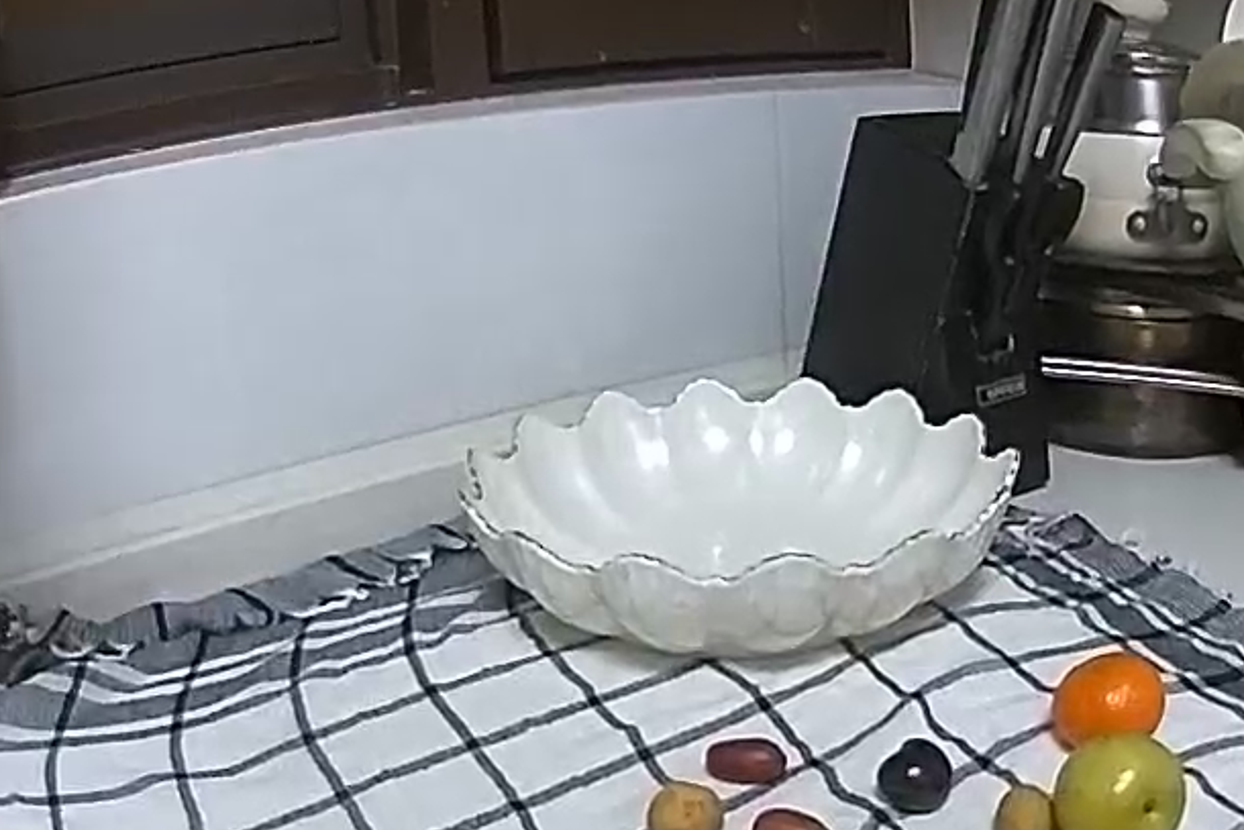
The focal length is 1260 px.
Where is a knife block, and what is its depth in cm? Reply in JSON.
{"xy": [910, 294], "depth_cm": 71.3}
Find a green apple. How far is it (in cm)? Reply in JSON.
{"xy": [1126, 792], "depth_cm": 41.0}
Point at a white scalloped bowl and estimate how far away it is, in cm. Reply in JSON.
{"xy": [718, 525], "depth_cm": 72.0}
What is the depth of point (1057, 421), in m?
0.836
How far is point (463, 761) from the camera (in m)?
0.521
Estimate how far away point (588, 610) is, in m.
0.565
